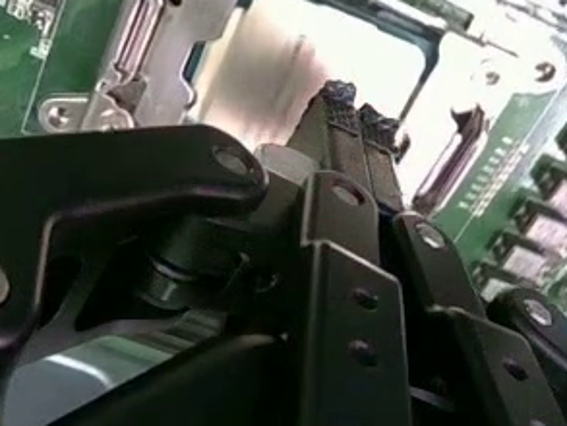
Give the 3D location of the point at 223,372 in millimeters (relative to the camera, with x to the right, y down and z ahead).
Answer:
(-6, 17, 81)

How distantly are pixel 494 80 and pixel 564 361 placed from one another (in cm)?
7.5

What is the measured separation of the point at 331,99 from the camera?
154 millimetres

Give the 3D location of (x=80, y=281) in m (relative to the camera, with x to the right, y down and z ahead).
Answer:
(-0.026, 0.009, 0.097)

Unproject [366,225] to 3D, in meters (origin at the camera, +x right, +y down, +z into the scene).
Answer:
(0.012, 0.002, 0.114)

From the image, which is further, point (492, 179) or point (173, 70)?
point (492, 179)

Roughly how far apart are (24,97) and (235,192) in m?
0.086

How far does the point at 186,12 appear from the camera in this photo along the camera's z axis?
0.155 m

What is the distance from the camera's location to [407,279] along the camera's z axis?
4.41 inches

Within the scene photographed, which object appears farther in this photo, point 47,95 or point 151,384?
point 47,95

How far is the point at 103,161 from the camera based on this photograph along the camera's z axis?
0.097m

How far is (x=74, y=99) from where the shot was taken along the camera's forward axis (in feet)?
0.562

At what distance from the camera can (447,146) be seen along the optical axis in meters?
0.171

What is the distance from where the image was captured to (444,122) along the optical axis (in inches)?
6.61

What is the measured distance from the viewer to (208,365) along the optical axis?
0.082 m

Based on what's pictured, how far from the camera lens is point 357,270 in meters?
0.096

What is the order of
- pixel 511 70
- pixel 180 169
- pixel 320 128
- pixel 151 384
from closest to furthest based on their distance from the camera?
pixel 151 384, pixel 180 169, pixel 320 128, pixel 511 70

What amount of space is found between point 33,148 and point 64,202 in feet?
0.034

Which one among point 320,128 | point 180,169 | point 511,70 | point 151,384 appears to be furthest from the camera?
point 511,70

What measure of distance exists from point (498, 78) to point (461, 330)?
8.4 centimetres

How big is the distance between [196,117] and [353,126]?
0.126 feet

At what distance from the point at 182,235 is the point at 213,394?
3.2 centimetres

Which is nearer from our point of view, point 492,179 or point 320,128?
point 320,128
